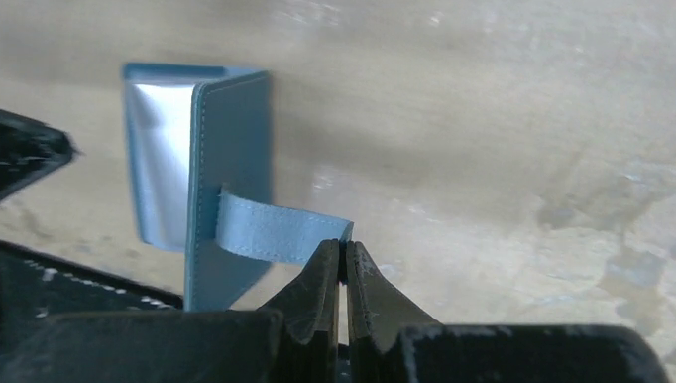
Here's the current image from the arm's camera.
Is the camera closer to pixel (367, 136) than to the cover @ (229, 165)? No
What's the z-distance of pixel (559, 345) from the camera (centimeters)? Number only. 3.1
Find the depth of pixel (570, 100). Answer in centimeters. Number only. 18.5
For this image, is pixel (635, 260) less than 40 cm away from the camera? Yes
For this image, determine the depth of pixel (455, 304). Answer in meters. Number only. 0.226
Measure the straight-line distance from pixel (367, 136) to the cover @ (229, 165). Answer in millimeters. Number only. 69
